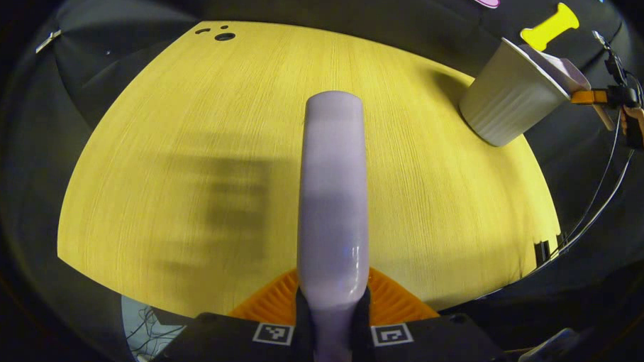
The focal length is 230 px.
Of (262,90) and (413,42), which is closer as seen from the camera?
(262,90)

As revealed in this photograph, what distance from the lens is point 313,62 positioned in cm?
43.5

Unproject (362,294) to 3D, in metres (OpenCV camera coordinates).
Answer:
(0.020, 0.068, 0.105)

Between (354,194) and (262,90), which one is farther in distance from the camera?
(262,90)

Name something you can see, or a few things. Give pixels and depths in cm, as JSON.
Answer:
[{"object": "pale ribbed bin", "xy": [511, 98], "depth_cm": 31.6}, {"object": "yellow wood-grain table", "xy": [196, 140], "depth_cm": 29.5}]

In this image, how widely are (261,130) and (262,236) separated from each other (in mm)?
177

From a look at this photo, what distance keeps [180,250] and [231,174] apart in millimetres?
133

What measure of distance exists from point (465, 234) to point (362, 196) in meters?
0.31

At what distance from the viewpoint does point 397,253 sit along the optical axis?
0.936 ft

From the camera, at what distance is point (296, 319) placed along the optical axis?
0.09 m

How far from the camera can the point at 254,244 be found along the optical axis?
0.831 ft

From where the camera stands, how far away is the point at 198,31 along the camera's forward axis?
433mm

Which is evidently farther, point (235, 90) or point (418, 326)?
point (235, 90)

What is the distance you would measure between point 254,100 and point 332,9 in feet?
1.29

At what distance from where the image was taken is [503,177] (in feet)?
1.34

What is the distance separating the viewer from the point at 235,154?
30.0 cm

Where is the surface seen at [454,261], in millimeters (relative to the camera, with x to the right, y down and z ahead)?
(207, 149, 294)

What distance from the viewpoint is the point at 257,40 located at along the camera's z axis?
1.452 ft
